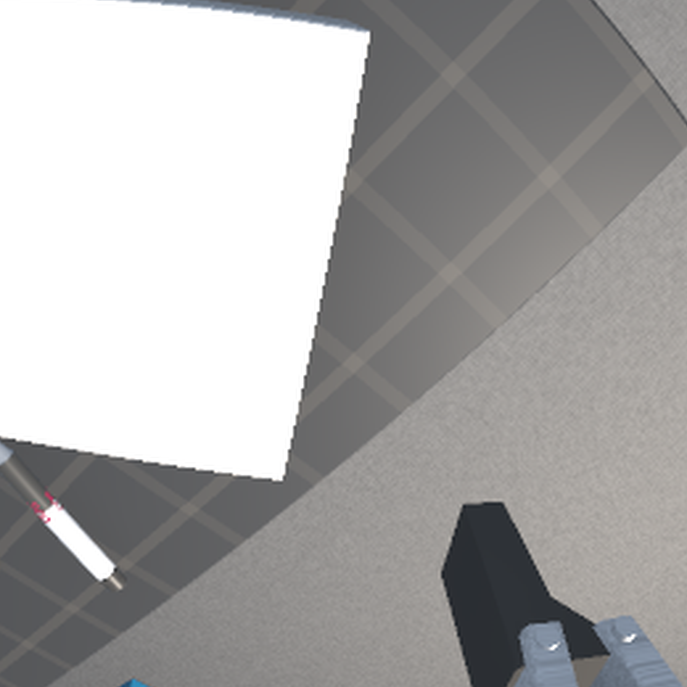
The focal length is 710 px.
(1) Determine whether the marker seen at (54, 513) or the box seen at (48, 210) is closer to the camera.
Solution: The box is nearer.
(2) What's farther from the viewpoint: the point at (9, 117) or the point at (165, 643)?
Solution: The point at (165, 643) is deeper.
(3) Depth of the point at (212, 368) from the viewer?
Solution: Depth: 22.5 cm.
